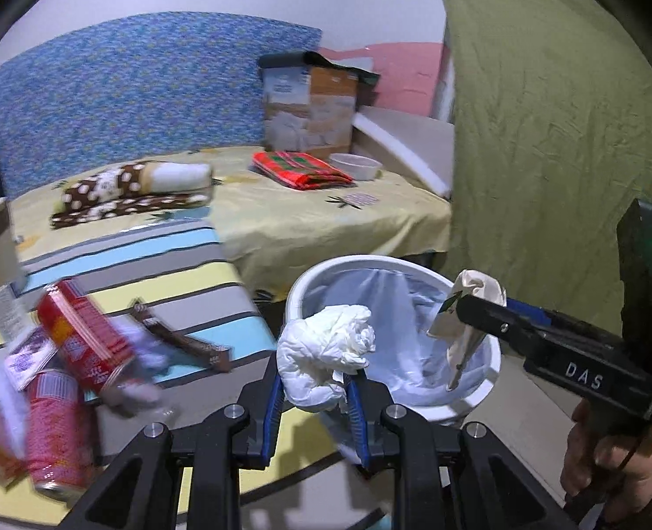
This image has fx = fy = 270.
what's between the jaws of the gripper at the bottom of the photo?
a crumpled white tissue
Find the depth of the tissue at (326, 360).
9.1 centimetres
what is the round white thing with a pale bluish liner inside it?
it's a trash bin with a bag in it.
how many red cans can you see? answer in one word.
two
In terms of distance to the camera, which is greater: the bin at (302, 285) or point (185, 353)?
the bin at (302, 285)
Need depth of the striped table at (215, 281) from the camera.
28.0 centimetres
